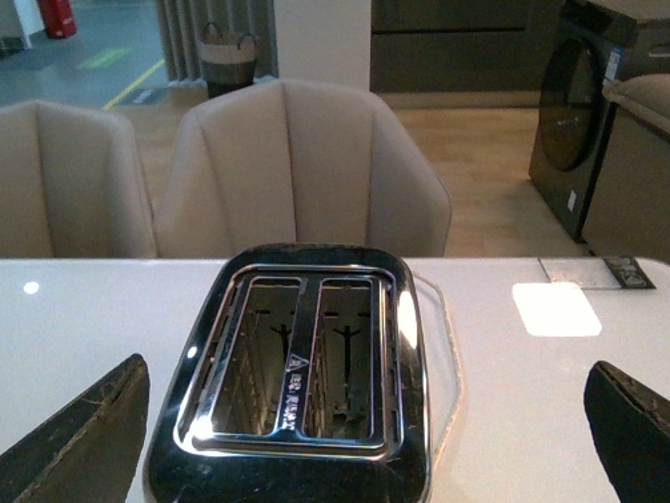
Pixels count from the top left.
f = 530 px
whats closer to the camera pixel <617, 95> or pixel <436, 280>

pixel <436, 280>

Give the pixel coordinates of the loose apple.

Not in view

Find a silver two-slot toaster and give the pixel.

<296, 399>

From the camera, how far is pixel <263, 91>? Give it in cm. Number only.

90.8

